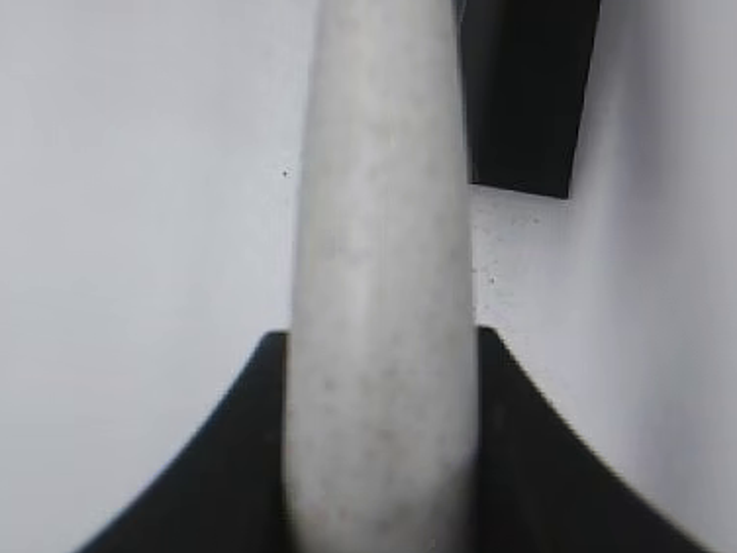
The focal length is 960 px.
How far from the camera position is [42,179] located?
35.4cm

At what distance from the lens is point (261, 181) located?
340 millimetres

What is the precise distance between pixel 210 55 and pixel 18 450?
0.508ft

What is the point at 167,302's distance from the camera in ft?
1.12

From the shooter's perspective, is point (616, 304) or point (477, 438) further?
point (616, 304)

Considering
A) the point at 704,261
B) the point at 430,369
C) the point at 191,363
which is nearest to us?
the point at 430,369

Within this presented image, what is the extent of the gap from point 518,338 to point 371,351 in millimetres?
233

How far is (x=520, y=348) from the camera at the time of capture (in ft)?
1.05

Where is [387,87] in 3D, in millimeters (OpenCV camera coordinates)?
(2, -20, 99)

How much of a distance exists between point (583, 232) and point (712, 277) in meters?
0.04

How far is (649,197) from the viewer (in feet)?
1.03

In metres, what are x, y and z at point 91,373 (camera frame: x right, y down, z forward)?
(-0.097, 0.034, 0.345)

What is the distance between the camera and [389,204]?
0.314 ft

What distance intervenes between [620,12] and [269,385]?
0.26 meters

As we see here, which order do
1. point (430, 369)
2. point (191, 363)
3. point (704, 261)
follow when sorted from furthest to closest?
1. point (191, 363)
2. point (704, 261)
3. point (430, 369)

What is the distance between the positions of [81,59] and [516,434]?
30.3 cm

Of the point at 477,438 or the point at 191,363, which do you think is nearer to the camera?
the point at 477,438

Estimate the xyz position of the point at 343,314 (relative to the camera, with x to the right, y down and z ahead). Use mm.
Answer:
(-2, 4, 94)

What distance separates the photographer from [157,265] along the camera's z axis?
1.128 feet

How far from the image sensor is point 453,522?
0.309ft

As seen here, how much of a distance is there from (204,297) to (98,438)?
0.06 m

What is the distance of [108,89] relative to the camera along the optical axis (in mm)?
352
